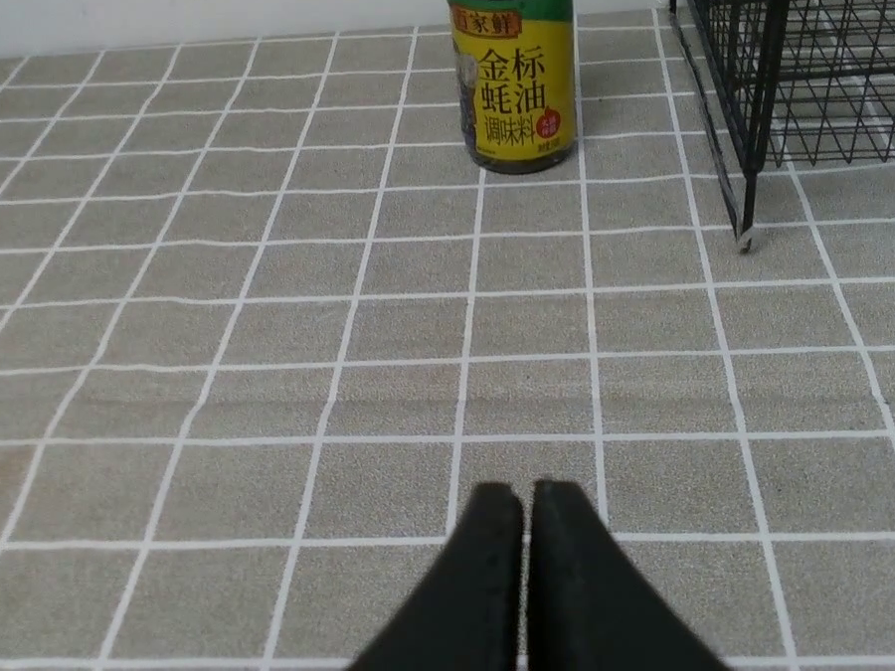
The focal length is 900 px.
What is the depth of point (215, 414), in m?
0.33
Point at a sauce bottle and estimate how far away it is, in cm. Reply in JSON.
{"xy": [512, 85], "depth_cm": 40.5}
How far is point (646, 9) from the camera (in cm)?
55.9
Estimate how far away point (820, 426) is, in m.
0.31
